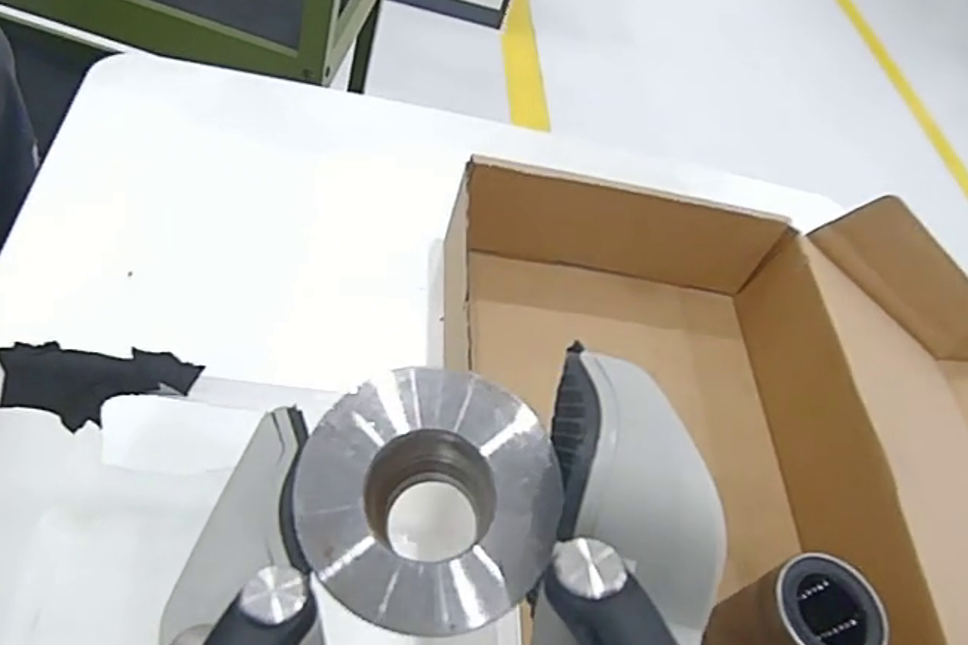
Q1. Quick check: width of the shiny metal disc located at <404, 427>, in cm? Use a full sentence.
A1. The physical width of the shiny metal disc located at <404, 427> comes out to 4.1cm.

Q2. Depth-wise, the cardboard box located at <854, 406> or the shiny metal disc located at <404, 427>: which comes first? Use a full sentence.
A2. Of the two, the cardboard box located at <854, 406> and the shiny metal disc located at <404, 427>, the one nearest the camera is the shiny metal disc.

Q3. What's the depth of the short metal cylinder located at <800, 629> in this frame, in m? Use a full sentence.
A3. The short metal cylinder located at <800, 629> is at a depth of 0.281m.

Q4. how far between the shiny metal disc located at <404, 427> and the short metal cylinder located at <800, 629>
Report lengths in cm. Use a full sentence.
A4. The straight-line distance between the shiny metal disc located at <404, 427> and the short metal cylinder located at <800, 629> is 23.8cm.

